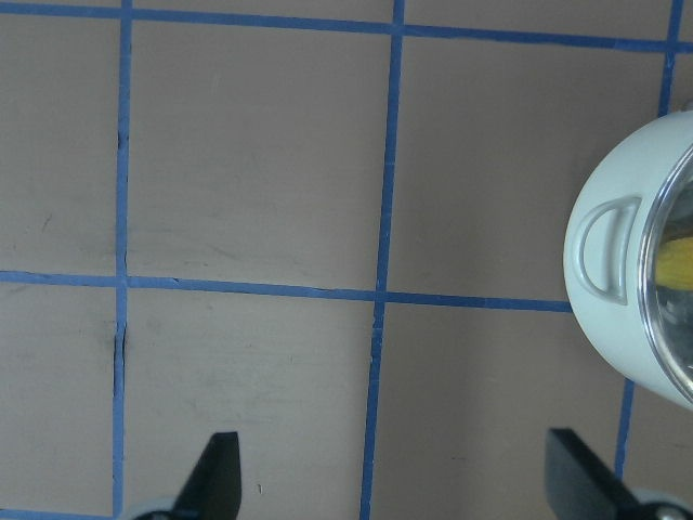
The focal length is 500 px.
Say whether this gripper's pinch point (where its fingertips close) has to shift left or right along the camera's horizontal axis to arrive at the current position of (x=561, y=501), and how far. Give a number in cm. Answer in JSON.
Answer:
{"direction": "right", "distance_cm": 4.5}

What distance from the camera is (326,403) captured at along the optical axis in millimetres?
474

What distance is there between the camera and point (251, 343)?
1.537ft

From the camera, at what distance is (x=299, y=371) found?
0.47 meters

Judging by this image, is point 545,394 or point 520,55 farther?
point 545,394

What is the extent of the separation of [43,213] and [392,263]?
323mm

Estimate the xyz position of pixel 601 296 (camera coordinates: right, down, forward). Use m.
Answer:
(0.171, 0.025, 0.343)

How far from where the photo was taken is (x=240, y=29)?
44.1cm

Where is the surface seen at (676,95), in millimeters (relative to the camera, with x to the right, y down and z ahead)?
(290, -146, 445)

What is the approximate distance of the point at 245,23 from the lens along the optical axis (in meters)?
0.44

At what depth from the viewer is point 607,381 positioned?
470 mm

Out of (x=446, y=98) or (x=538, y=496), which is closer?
(x=446, y=98)

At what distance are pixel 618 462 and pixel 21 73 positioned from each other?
65.9 centimetres

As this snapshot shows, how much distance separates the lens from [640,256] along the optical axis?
32.4cm

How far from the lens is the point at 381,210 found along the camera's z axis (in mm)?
456

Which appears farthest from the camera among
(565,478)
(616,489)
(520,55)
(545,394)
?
(545,394)

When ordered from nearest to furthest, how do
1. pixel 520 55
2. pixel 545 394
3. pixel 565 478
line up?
pixel 565 478, pixel 520 55, pixel 545 394

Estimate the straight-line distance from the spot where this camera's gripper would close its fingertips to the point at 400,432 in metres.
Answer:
0.34

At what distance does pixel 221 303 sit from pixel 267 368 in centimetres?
7.5

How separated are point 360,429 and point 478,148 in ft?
0.93

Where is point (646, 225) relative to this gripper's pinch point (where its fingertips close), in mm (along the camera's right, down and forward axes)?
(179, -80, 162)

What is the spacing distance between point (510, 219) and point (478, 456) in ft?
0.74

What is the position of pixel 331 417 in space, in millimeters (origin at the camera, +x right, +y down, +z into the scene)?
(-18, 150, 475)

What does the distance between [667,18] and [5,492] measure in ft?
2.48

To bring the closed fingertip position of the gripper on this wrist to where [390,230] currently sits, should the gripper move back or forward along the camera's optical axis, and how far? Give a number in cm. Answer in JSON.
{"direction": "forward", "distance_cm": 29.7}

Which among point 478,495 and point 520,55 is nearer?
point 520,55

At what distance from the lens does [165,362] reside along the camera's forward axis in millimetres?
471
